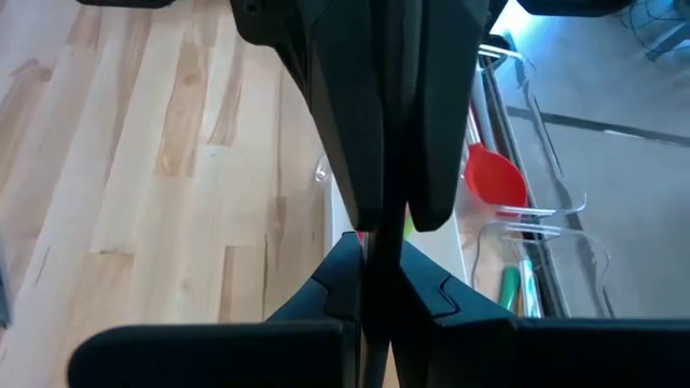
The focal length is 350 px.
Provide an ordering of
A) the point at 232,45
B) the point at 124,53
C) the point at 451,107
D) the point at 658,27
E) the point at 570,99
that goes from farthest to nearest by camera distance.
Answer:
the point at 658,27
the point at 570,99
the point at 232,45
the point at 124,53
the point at 451,107

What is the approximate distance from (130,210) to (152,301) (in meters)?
0.102

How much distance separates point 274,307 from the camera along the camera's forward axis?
1.222 ft

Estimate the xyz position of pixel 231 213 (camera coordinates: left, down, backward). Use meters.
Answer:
(0.130, 0.027, -0.404)

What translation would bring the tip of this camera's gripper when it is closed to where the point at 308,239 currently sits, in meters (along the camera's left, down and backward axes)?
(0.052, 0.039, -0.306)

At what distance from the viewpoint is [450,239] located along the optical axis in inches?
15.16

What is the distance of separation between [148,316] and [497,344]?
0.378 m

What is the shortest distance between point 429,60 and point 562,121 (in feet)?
7.718

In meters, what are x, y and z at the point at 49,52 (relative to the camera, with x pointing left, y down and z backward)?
(0.367, -0.172, -0.432)

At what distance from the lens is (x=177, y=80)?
1.521 ft

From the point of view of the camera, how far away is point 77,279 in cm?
33.5

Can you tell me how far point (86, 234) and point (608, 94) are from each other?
111.36 inches

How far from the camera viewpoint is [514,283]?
452 mm

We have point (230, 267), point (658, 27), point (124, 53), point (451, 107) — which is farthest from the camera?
point (658, 27)

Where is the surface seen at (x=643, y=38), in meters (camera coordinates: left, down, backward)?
(-2.291, -1.166, -2.660)

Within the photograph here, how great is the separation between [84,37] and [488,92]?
0.617m

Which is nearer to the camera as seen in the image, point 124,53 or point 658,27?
point 124,53

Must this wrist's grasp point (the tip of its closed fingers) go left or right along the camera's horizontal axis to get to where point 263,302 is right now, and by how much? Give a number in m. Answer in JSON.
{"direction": "left", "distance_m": 0.096}

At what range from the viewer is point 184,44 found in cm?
49.3

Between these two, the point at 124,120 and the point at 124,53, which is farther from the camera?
the point at 124,53

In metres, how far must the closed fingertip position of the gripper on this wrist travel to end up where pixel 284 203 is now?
0.329

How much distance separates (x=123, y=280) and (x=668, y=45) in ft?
11.977

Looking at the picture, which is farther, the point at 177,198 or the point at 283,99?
the point at 283,99

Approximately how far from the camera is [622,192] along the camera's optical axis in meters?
1.884

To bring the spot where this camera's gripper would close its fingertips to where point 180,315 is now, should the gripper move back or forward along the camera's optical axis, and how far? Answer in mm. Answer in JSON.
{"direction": "forward", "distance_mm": 237}

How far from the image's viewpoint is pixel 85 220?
36.0 centimetres

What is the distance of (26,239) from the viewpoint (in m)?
0.339
